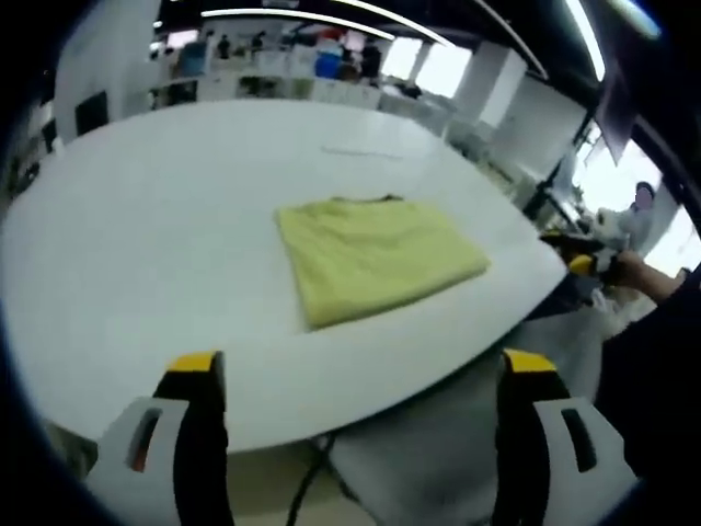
Question: Which has the larger depth value, the surface at <477, 105> or the folded yellow cloth garment seen at <378, 259>?
Answer: the surface at <477, 105>

Question: Where along the depth axis is the surface at <446, 248>, counting from the camera? Don't use digits.
Answer: forty-three centimetres

Question: Need depth of the surface at <176, 346> from the camera. Don't use digits.
Answer: eighteen centimetres

Question: Tell me the distance from the viewpoint to the surface at <452, 141>. Don't use digits.
Answer: three hundred thirteen centimetres

Question: Estimate the distance from the camera to the surface at <264, 364>. Don't use digits.
Answer: twenty-one centimetres

Question: Estimate, in the real 3D scene, the distance from the folded yellow cloth garment seen at <378, 259> to the surface at <477, 105>. Don't use digits.
Answer: four hundred sixty-three centimetres

